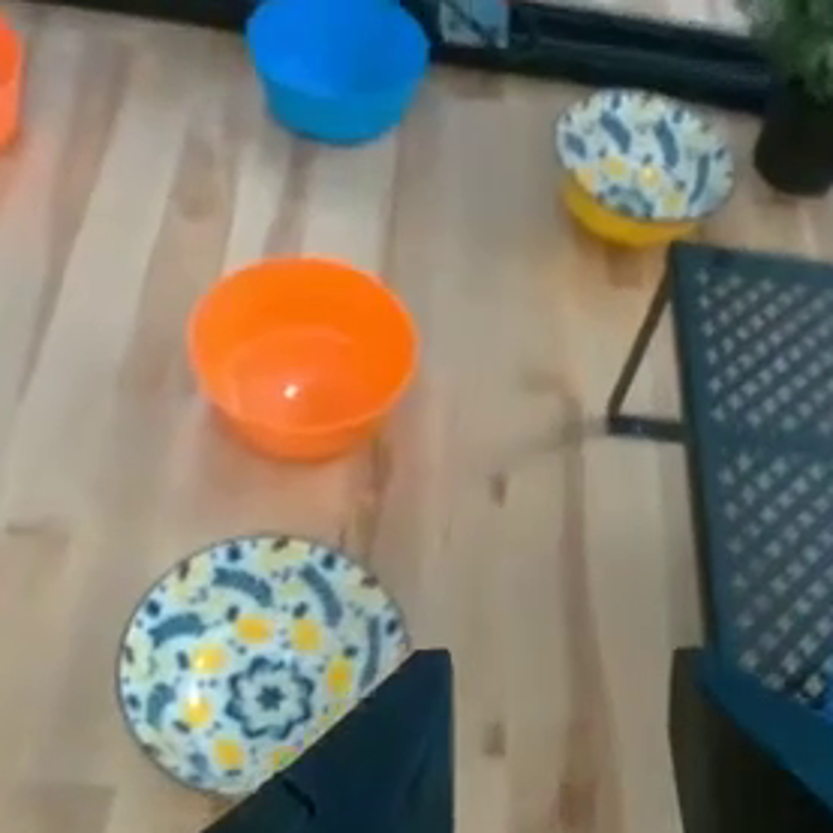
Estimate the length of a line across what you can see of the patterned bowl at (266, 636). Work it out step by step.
Real size ≈ 11.7 cm
Edges: (143, 743), (350, 560)
Size in the image = √((350 - 143)² + (743 - 560)²) = 276 px
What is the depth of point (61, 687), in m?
0.448
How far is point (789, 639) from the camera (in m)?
0.366
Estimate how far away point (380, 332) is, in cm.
54.6
